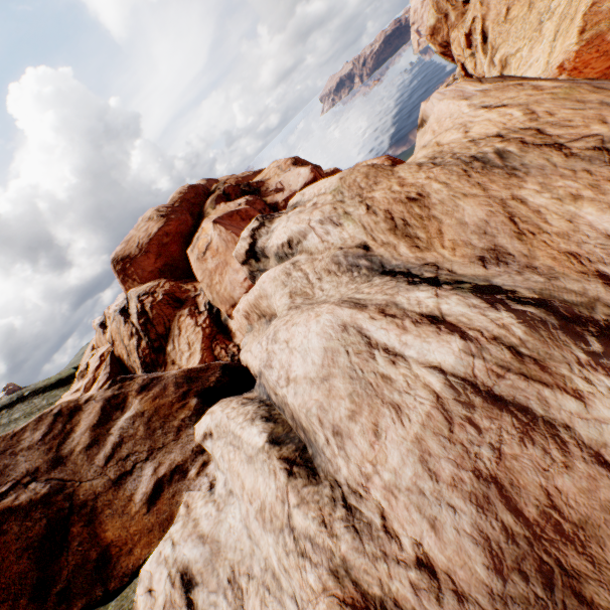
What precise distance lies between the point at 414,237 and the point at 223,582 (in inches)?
151

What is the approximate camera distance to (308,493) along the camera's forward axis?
2.67 metres

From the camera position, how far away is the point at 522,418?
7.36ft

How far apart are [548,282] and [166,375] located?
5.35 m

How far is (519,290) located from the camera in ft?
8.96

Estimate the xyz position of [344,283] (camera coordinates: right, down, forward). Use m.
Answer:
(0.48, -0.27, 3.97)

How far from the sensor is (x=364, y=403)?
2.63 metres

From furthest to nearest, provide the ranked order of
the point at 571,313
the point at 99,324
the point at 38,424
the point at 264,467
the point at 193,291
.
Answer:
the point at 99,324 > the point at 193,291 > the point at 38,424 > the point at 264,467 > the point at 571,313

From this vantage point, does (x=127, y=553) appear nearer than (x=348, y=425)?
No

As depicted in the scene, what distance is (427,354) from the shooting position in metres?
2.62

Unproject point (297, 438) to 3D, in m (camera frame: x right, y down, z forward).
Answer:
(-0.08, 1.29, 3.15)

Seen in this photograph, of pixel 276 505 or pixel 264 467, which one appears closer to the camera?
pixel 276 505

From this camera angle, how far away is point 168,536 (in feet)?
11.5

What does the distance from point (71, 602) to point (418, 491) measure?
400cm

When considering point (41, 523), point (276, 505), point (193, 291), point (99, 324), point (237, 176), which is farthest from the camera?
point (237, 176)

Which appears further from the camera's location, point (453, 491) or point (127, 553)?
point (127, 553)

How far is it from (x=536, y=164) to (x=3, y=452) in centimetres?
820

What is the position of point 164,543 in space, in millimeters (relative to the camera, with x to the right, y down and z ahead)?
(-1501, 2533, 3456)

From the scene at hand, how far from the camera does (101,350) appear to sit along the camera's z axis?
44.0m

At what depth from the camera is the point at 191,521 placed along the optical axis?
3489 millimetres

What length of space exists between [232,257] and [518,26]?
30.8 metres

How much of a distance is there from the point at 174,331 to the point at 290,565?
1466 inches

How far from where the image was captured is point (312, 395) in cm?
285
